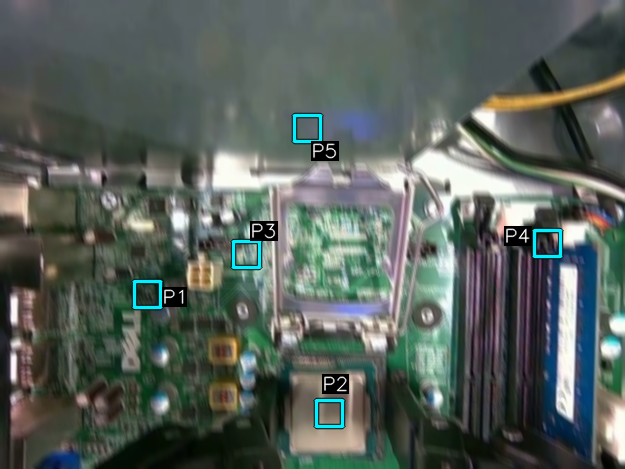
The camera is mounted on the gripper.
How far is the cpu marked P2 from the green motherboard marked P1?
8.8 centimeters

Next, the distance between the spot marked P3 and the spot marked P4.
11.5 centimeters

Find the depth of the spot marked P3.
15.8 centimeters

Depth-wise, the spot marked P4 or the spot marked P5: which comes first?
the spot marked P5

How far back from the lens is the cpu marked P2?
15.1 centimeters

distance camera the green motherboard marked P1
15.9 centimeters

